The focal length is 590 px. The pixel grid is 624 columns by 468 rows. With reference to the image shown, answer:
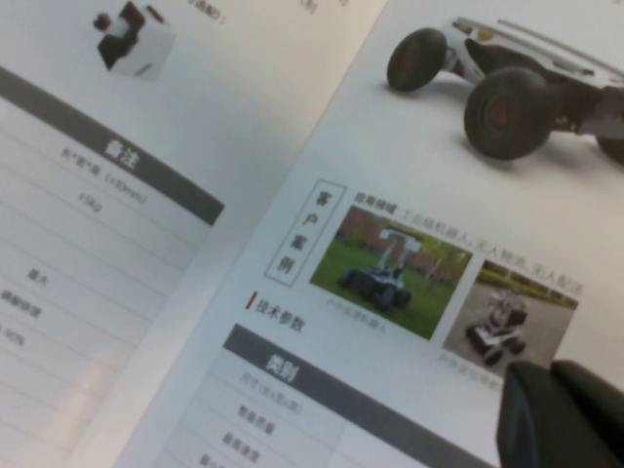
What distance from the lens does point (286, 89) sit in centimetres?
18.5

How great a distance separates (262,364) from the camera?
0.534 feet

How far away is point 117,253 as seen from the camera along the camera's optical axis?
0.17 m

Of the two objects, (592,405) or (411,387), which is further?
(411,387)

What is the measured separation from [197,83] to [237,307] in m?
0.07

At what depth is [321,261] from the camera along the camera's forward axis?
0.17 meters

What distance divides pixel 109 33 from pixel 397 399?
0.418 feet

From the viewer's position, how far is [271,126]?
0.18 meters

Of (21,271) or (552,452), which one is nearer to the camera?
(552,452)

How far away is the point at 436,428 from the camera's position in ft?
0.48

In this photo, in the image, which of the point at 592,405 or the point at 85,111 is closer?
the point at 592,405

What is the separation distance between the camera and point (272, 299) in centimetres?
16.9

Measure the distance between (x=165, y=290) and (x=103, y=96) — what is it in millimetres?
57

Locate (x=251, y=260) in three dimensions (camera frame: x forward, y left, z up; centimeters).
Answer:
(17.7, 1.8, -0.4)

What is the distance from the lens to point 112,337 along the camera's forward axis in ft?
0.54

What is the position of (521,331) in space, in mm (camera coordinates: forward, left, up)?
(151, -54, -21)

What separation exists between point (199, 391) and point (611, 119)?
137 millimetres

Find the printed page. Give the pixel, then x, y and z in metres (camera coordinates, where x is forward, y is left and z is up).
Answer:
(390, 157), at (0.175, -0.024, 0.027)
